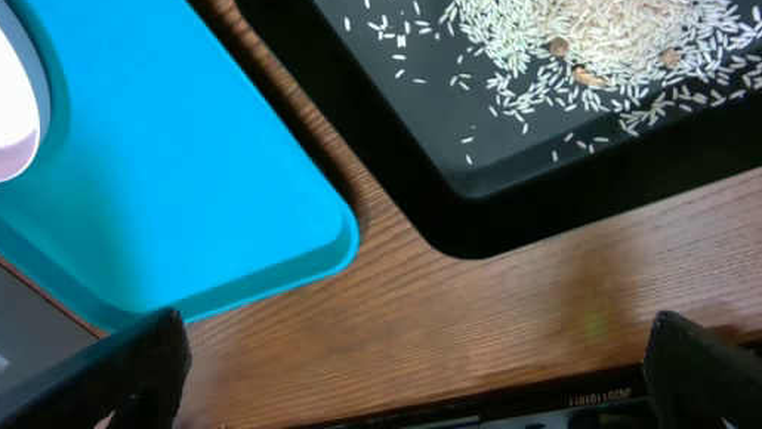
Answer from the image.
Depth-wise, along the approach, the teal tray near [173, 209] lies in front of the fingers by 21.7 centimeters.
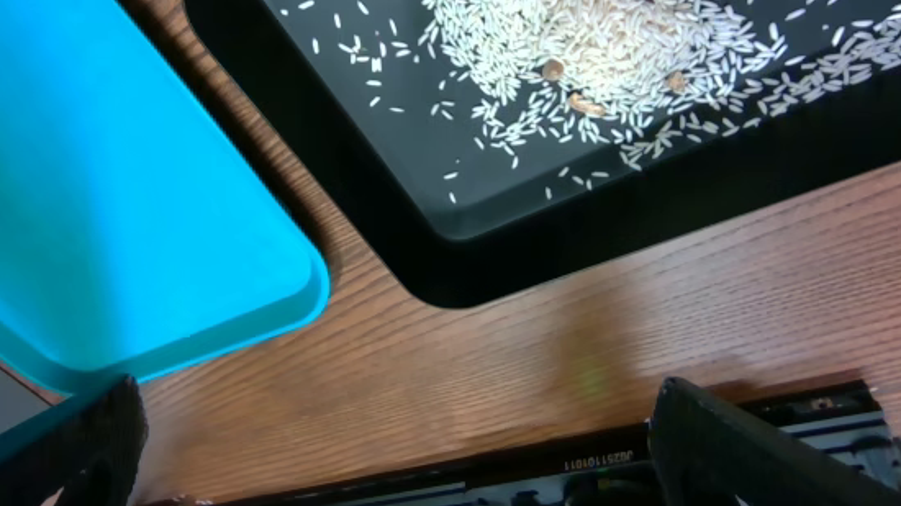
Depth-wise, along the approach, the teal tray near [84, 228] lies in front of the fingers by 21.8 centimeters.
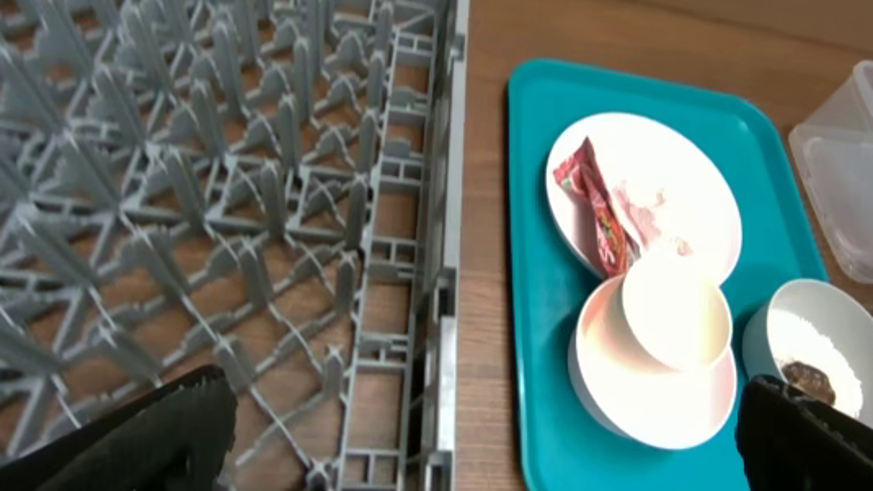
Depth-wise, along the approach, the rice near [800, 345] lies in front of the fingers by 27.0 centimeters.
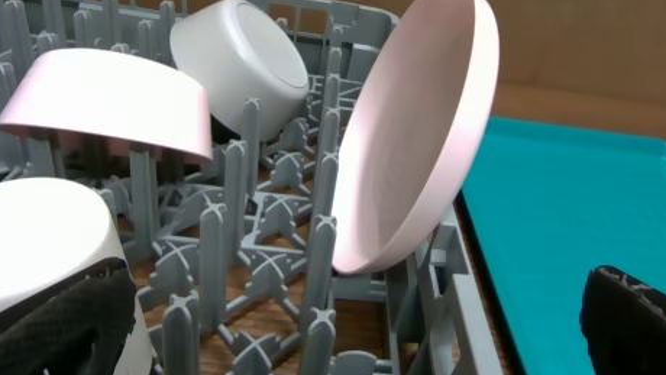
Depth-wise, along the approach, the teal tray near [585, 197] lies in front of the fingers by 28.9 centimeters.
